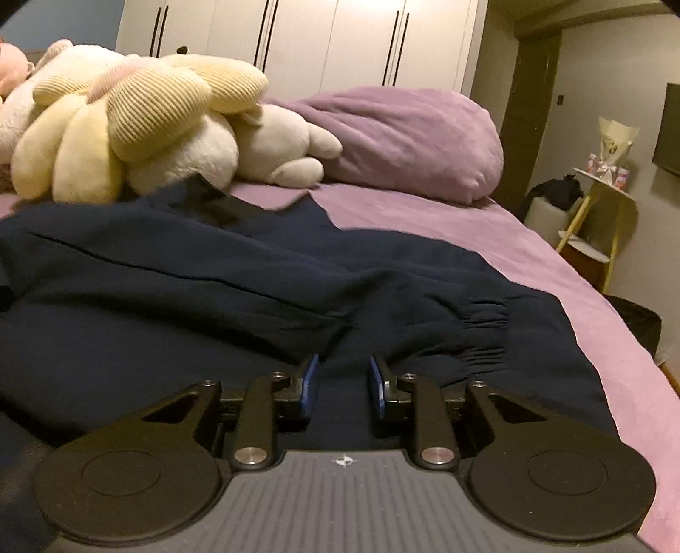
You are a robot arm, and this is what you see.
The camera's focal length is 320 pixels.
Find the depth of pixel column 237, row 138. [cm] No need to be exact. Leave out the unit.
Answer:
44
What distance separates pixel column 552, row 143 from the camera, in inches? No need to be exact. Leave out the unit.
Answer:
82
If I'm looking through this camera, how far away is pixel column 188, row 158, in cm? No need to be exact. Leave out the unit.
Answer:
34
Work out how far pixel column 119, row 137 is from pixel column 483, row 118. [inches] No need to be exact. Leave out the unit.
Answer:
26
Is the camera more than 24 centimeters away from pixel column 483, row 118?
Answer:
yes
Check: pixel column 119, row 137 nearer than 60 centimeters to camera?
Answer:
yes
